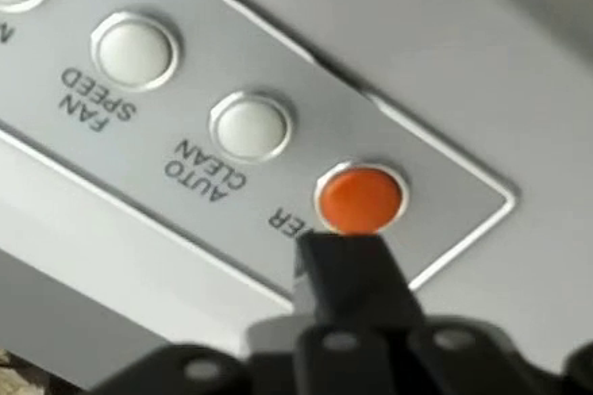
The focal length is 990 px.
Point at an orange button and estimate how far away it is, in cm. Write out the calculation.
Pixel: (361, 199)
Opposite edges: (314, 198), (409, 198)
Apparent span = 409 - 314 = 95 px
Actual span ≈ 1.8 cm
Depth = focal length * actual span / apparent span = 990 * 1.8 / 95 = 18.8 cm
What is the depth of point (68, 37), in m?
0.177
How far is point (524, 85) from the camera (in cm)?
18.0
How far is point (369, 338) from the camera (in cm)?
12.9
